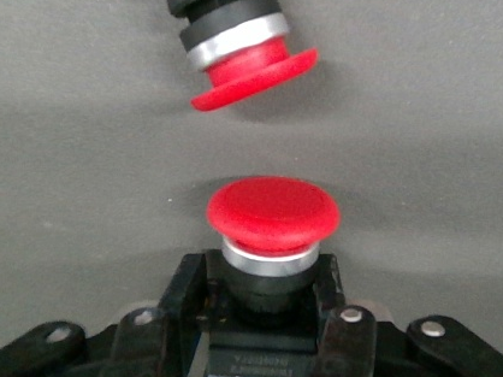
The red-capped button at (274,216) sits 5 in from the camera.
